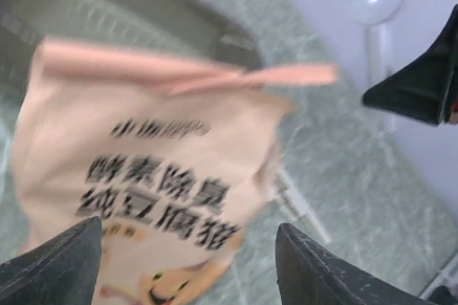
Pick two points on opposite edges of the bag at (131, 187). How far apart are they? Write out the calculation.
Physical span ≈ 17.1 cm
Opposite edges: (13, 176), (269, 200)
Span in pixels = √((269 − 13)² + (200 − 176)²) = 257 px
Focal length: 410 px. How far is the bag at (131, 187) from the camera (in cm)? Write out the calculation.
Distance = focal length × physical span ÷ span in pixels = 410 × 17.1 ÷ 257 = 27.3 cm
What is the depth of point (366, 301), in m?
0.079
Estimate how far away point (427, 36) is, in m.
0.716
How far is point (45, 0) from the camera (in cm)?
56.1
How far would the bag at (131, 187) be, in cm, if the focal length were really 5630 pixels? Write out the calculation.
Distance = focal length × physical span ÷ span in pixels = 5630 × 17.1 ÷ 257 = 374.6 cm
